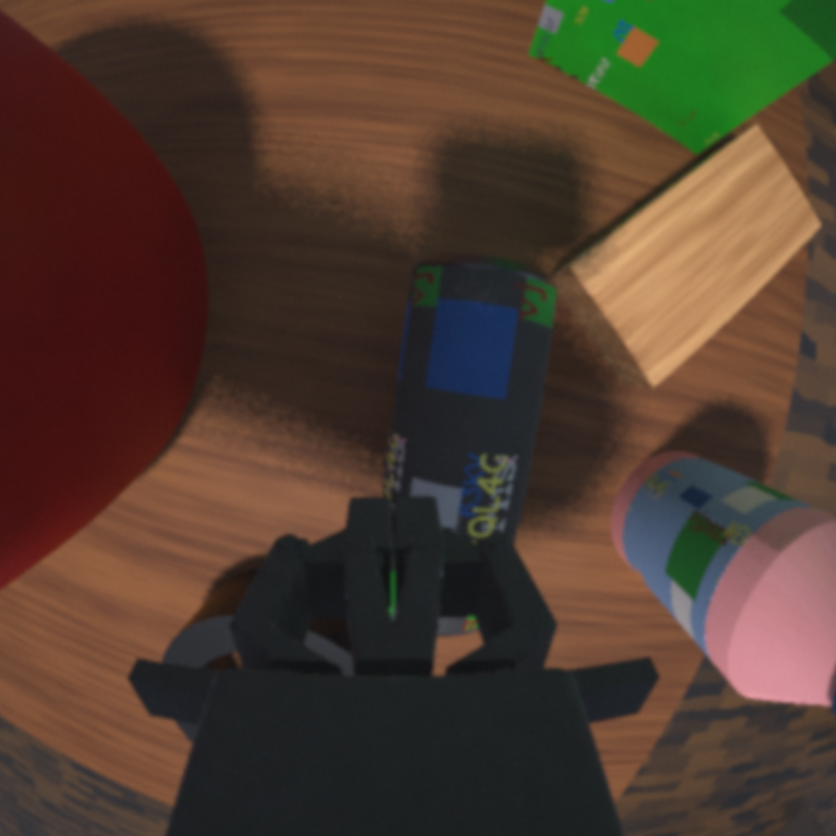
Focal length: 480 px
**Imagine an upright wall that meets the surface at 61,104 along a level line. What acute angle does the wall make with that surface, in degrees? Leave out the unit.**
2

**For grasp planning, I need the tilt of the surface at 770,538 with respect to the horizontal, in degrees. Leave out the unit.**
90

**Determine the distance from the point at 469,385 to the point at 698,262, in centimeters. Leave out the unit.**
10.7

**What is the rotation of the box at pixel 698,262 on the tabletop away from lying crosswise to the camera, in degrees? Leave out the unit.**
39

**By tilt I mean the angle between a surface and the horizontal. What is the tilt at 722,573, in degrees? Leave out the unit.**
89

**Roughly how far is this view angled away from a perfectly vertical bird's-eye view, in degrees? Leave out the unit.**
8

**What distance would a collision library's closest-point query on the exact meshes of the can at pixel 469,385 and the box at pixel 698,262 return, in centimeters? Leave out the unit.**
0.8

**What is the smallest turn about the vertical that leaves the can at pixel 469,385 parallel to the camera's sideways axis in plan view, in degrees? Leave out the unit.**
82

